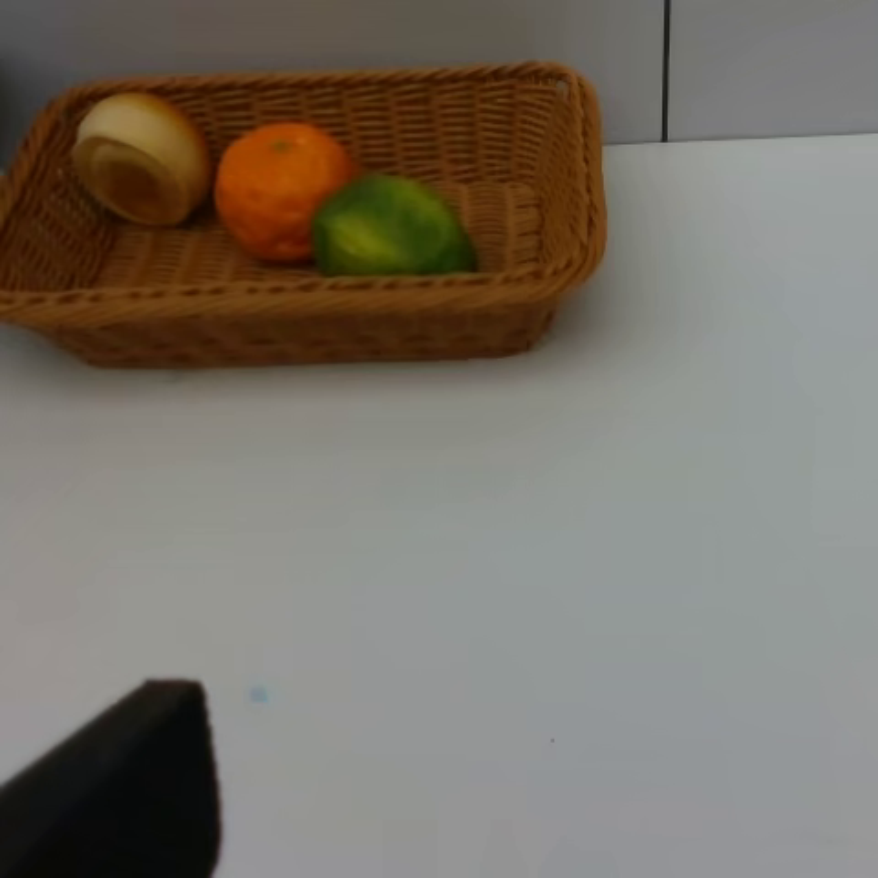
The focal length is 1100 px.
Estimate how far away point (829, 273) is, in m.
0.582
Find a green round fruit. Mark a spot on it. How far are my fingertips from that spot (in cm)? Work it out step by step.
Where the fingertips would meet: pixel (625, 729), depth ≈ 12.0 cm
Green round fruit: pixel (388, 224), depth ≈ 50.6 cm
Forward = object depth - fingertip depth = 50.6 - 12.0 = 38.6 cm
Right of the fingertips ≈ -9.3 cm
Down from the fingertips ≈ -13.3 cm
Straight-line distance = √(forward² + right² + down²) = √(38.6² + (-9.3)² + (-13.3)²) = 41.9 cm
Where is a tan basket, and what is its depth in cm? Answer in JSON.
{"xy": [505, 138], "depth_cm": 62.1}
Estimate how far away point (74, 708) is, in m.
0.423
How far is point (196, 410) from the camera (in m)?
0.530
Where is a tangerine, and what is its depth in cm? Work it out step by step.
Pixel: (282, 169)
Edge pixels: (244, 248), (309, 125)
Size in the image = √((309 - 244)² + (248 - 125)²) = 139 px
Physical size ≈ 7.2 cm
Distance from the camera = focal length · physical size / size in the image = 1100 · 7.2 / 139 = 57.0 cm
